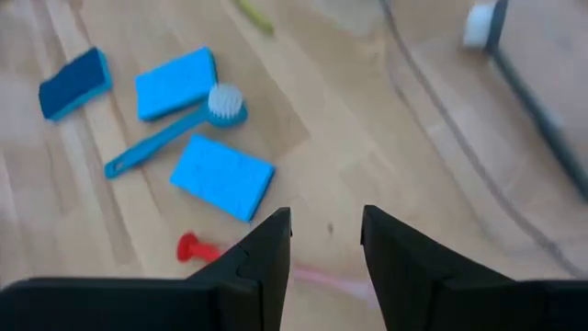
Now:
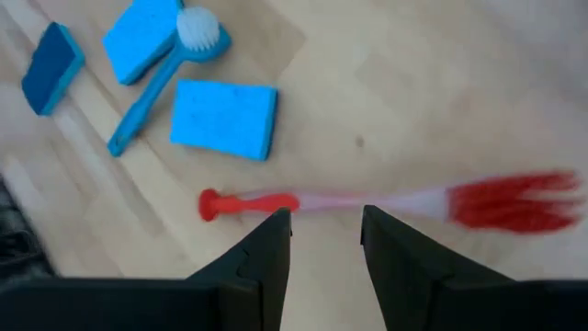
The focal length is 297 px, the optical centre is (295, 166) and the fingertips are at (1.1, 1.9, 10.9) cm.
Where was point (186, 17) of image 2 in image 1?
[219, 89]
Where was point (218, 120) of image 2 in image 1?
[218, 178]
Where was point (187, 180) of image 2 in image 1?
[172, 219]
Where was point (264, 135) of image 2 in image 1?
[254, 201]
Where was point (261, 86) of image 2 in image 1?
[262, 161]
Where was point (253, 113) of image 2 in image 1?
[249, 180]
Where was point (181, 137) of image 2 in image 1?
[180, 180]
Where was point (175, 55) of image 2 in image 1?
[198, 114]
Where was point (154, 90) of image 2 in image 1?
[169, 135]
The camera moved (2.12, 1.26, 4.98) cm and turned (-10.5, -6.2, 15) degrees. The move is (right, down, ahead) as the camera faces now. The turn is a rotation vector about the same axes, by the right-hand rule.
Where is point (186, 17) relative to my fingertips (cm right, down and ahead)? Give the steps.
Same point in image 1: (219, 89)
Lens distortion: small
Corrected for the turn = (219, 89) rotated by (10.5, 6.2, -15) degrees = (224, 50)
Parallax in x = 224 − 186 = 38 px
Pixels from centre = 224 − 295 = -71 px
Depth = (focal length × move right − pixels from centre × move ahead) ÷ parallax = (297 × 2.12 − (-71) × 4.98) ÷ 38 = (629.64 − (-353.58)) ÷ 38 = 983.22 ÷ 38 = 25.9 cm
Right of the camera ≈ -9.6 cm
Down from the camera ≈ -13.2 cm
Offset = (right, down, depth) − fingertips = (-9.6, -13.2, 25.9) − (1.1, 1.9, 10.9) = (-10.7, -15.1, 15.0) cm
Would the fingertips close on that exact spot? no
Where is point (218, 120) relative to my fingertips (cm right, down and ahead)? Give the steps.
Same point in image 1: (218, 178)
Lens distortion: small
Corrected for the turn = (218, 178) rotated by (10.5, 6.2, -15) degrees = (250, 139)
Parallax in x = 250 − 218 = 32 px
Pixels from centre = 250 − 295 = -45 px
Depth = (focal length × move right − pixels from centre × move ahead) ÷ parallax = (297 × 2.12 − (-45) × 4.98) ÷ 32 = (629.64 − (-224.1)) ÷ 32 = 853.74 ÷ 32 = 26.7 cm
Right of the camera = (x − centre x) × depth ÷ focal length = (218 − 295) × 26.7 ÷ 297 = -6.9 cm
Down from the camera = (y − centre y) × depth ÷ focal length = (120 − 166) × 26.7 ÷ 297 = -4.1 cm
Offset = (right, down, depth) − fingertips = (-6.9, -4.1, 26.7) − (1.1, 1.9, 10.9) = (-8.0, -6.0, 15.8) cm
Would the fingertips close on that exact spot? no
